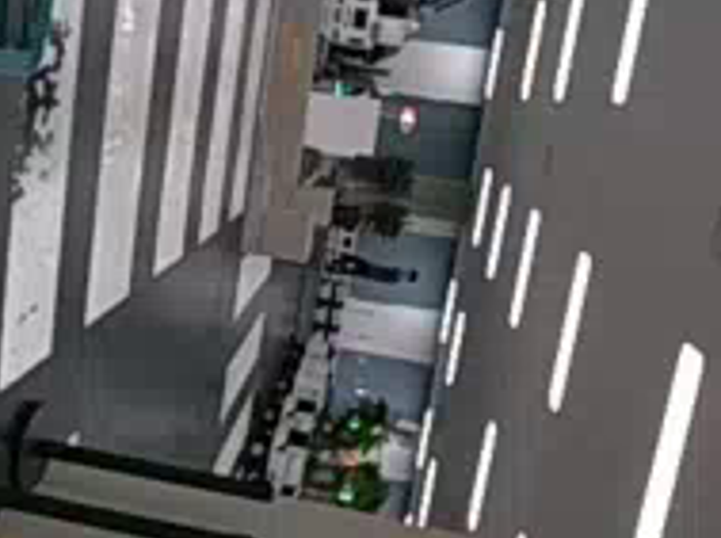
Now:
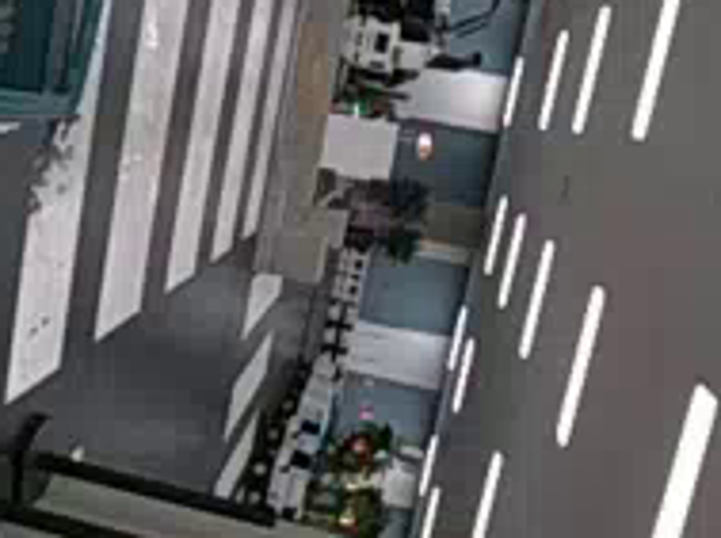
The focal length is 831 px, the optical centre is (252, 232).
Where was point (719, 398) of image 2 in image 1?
[704, 353]
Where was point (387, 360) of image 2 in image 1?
[379, 336]
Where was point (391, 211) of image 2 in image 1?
[377, 188]
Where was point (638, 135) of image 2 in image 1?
[619, 100]
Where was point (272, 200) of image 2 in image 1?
[257, 180]
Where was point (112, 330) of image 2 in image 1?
[102, 315]
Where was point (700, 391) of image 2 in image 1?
[686, 348]
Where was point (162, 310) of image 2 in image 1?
[151, 294]
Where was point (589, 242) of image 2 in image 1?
[574, 210]
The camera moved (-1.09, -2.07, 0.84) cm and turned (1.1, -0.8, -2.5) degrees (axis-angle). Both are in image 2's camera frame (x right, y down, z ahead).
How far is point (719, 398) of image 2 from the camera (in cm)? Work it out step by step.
Same point in image 1: (704, 353)
Lens distortion: small
Without the rotation = (704, 353) rotated by (-1.1, 0.8, 2.5) degrees = (715, 390)
Shift in y = 390 - 398 = -8 px, too small to triangulate
Depth ≈ 381.2 cm
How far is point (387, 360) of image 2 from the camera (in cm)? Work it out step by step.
Same point in image 1: (379, 336)
Lens distortion: small
Without the rotation = (379, 336) rotated by (-1.1, 0.8, 2.5) degrees = (386, 358)
Shift in y = 358 - 360 = -2 px, too small to triangulate
Depth ≈ 1453.4 cm
